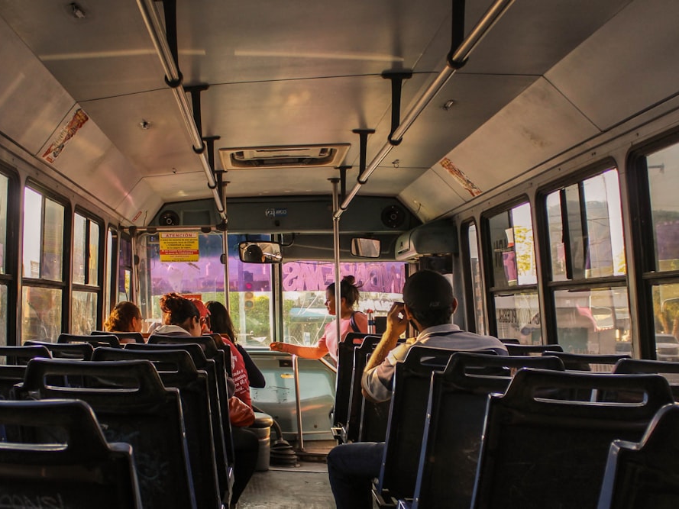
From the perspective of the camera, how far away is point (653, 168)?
337 cm

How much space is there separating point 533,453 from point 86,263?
5.01 metres

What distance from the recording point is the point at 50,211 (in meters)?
4.59

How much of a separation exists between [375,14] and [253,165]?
9.89 ft

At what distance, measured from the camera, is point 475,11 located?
2.86m

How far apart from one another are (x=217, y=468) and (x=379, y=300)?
5.40 metres

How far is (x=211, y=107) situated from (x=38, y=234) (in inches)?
64.4

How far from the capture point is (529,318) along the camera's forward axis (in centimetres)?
507

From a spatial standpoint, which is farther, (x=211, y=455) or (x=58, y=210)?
(x=58, y=210)

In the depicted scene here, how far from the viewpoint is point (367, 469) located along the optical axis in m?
2.56

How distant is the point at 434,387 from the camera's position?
181 centimetres

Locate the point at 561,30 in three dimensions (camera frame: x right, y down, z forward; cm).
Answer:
(115, -117, 302)

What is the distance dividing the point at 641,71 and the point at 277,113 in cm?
241

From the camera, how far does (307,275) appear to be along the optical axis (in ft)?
24.4

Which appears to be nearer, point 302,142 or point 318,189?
point 302,142

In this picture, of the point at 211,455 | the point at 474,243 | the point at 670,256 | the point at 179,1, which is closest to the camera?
the point at 211,455

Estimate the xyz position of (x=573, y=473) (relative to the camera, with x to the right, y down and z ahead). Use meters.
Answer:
(0.56, 0.52, 1.39)

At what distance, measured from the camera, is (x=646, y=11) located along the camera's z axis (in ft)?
8.77

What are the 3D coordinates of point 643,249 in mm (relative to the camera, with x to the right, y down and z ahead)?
(1759, -31, 3381)

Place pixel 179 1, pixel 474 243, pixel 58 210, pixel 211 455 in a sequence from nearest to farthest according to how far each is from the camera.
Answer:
pixel 211 455 → pixel 179 1 → pixel 58 210 → pixel 474 243

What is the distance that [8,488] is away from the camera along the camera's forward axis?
90 centimetres

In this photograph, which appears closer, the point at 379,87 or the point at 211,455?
the point at 211,455

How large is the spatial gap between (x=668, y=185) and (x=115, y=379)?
3.02 meters
